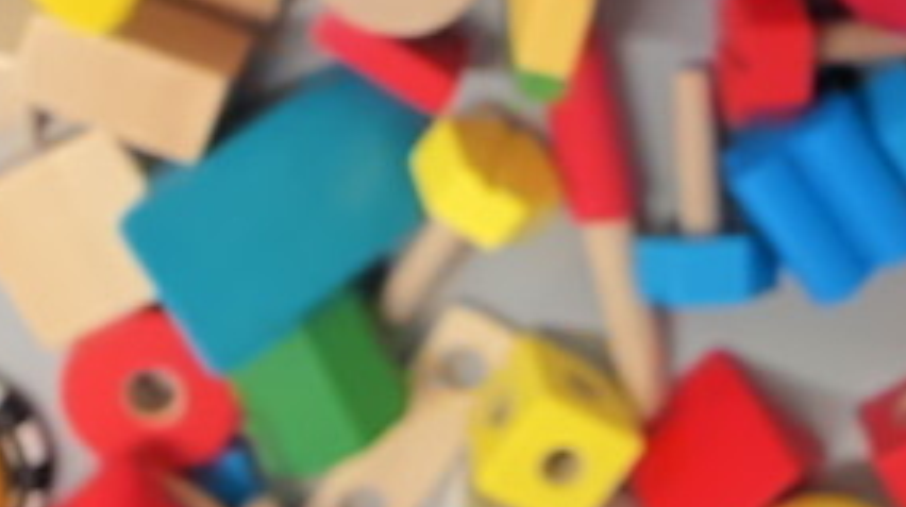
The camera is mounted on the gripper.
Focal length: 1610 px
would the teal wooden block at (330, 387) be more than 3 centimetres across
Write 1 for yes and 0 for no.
1
